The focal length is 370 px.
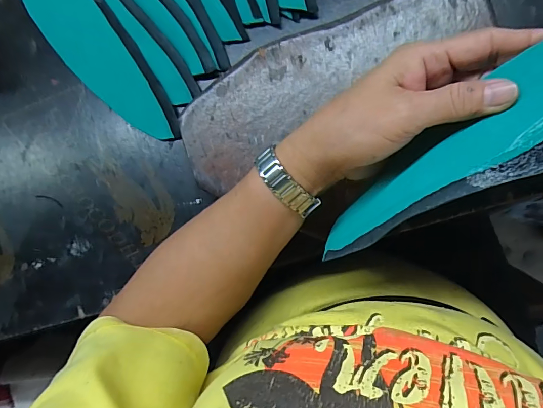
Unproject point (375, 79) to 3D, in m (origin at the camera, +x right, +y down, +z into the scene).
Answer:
(0.061, -0.072, 0.213)

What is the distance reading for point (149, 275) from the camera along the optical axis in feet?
0.91

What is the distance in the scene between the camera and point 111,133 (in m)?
0.36

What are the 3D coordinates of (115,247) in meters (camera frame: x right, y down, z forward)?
(-0.145, 0.041, 0.353)

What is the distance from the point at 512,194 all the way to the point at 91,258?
38.2cm

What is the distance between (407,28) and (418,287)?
22.2 cm

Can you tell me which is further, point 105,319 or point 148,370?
point 105,319

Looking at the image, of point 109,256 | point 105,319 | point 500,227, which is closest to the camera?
point 105,319

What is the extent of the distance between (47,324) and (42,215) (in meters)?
0.10

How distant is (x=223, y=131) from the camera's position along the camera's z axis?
32.1 centimetres

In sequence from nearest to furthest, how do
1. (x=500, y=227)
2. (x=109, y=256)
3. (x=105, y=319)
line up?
(x=105, y=319)
(x=109, y=256)
(x=500, y=227)

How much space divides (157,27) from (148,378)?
0.29m

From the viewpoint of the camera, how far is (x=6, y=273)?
37.7 cm

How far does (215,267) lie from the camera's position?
263 millimetres

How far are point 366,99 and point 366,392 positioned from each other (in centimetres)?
15.9

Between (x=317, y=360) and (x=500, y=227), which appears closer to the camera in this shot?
(x=317, y=360)

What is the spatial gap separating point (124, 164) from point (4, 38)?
17.6 cm

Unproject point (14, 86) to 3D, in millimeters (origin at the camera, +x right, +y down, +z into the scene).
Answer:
(-247, -113, 379)

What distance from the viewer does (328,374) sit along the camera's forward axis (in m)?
0.19

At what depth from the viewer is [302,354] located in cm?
21.3

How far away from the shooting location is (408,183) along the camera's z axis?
0.730 feet

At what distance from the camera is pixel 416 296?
12.44 inches

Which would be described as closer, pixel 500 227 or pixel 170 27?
pixel 170 27
